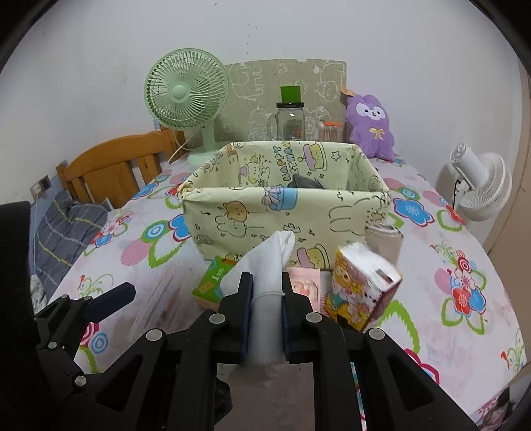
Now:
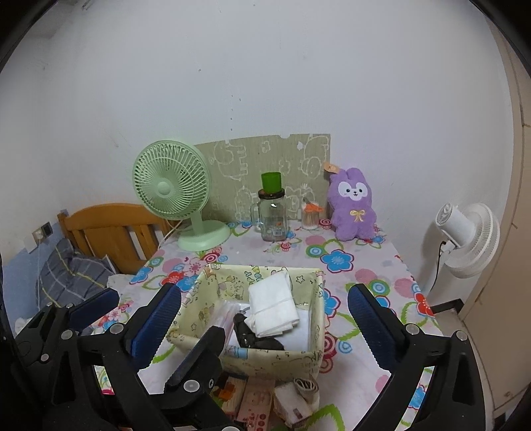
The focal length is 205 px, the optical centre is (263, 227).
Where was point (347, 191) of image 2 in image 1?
[366, 111]
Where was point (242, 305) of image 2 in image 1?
hidden
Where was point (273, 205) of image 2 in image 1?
[292, 114]
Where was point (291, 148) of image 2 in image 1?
[308, 71]
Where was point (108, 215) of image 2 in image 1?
[110, 151]
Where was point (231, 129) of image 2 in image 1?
[247, 52]
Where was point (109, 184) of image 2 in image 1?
[113, 119]
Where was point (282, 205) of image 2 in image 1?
[301, 116]
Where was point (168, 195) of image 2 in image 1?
[183, 99]
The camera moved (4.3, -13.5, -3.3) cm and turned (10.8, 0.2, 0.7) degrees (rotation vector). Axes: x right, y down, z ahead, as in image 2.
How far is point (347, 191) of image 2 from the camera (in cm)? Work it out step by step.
Match in image 1: (366, 111)
Lens distortion: too large to triangulate
Depth ≈ 53.7 cm
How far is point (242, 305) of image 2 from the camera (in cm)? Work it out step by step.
Match in image 1: hidden, so can't triangulate
Depth ≈ 35.9 cm
